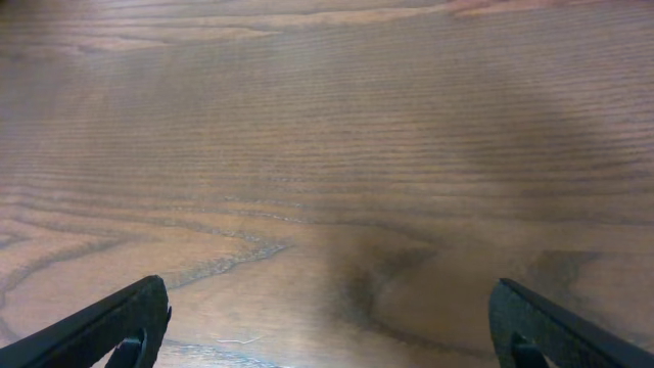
viewer distance to point (543, 74) (cm) = 21.4
depth at point (319, 240) (cm) = 19.4
point (568, 328) z distance from camera (cm) = 6.6
depth offset point (17, 203) relative to point (416, 330) (cm) = 8.2
estimated depth of point (434, 140) (cm) = 20.8
depth reading for point (504, 340) (cm) = 8.4
distance from point (319, 240) to point (416, 330) (cm) = 7.0
